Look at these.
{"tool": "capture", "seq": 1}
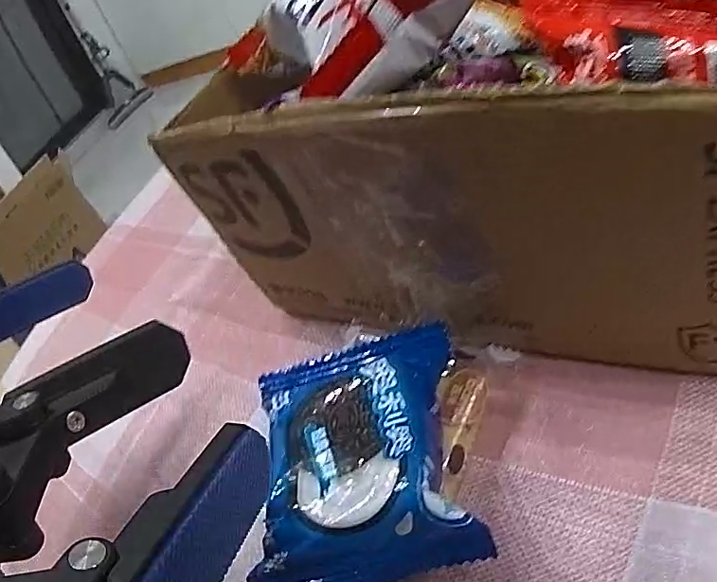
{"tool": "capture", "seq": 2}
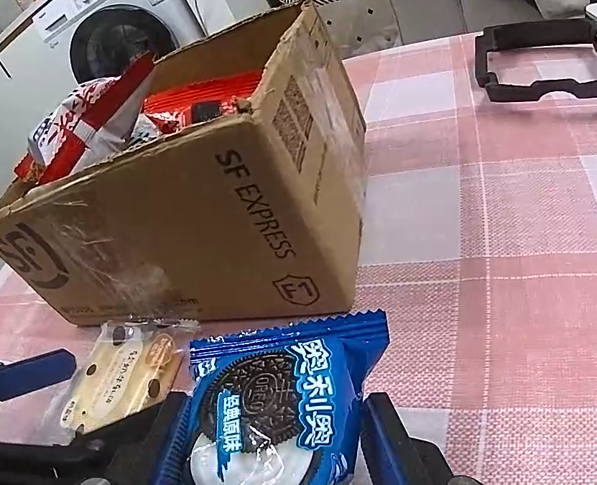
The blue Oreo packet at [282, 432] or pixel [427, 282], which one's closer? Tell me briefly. The blue Oreo packet at [282, 432] is closest.
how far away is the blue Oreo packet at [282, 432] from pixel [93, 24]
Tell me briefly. Somewhere around 185.3 centimetres.
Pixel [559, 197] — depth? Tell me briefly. Its depth is about 20.1 centimetres.
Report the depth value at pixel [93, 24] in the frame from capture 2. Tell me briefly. Around 147.6 centimetres.
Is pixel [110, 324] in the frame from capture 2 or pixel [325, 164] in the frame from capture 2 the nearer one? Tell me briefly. It's pixel [325, 164] in the frame from capture 2.
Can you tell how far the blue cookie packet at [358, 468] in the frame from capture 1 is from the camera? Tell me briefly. It's roughly 14.5 centimetres from the lens.
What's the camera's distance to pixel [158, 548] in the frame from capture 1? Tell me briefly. 7.8 centimetres, roughly.
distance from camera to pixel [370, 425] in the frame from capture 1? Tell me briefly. I'd estimate 15.5 centimetres.
